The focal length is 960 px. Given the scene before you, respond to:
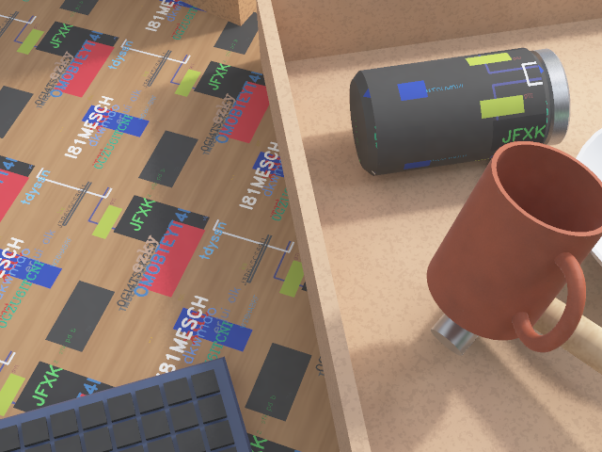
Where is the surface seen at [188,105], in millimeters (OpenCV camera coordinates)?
(-94, -100, 803)

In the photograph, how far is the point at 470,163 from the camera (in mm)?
759

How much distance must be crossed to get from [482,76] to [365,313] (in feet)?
0.627

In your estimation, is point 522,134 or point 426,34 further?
point 426,34

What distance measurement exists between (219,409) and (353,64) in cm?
33.6

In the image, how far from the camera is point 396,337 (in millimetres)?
673

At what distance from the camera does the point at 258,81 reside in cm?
81.7

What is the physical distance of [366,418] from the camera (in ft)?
2.095

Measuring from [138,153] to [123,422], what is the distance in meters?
0.239

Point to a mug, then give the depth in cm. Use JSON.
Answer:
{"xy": [519, 251], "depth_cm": 54.3}

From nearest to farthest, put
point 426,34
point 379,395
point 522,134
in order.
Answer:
point 379,395
point 522,134
point 426,34

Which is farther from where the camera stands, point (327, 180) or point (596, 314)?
point (327, 180)

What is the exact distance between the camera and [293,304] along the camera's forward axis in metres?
0.692

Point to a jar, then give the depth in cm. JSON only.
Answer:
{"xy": [457, 108], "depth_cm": 69.7}

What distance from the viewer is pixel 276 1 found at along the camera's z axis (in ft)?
2.519

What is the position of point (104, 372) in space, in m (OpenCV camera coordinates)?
(-0.136, 0.101, 0.664)

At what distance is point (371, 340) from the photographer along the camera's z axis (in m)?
0.672

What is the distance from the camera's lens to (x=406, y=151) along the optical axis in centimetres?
70.4

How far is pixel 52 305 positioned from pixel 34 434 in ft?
0.353
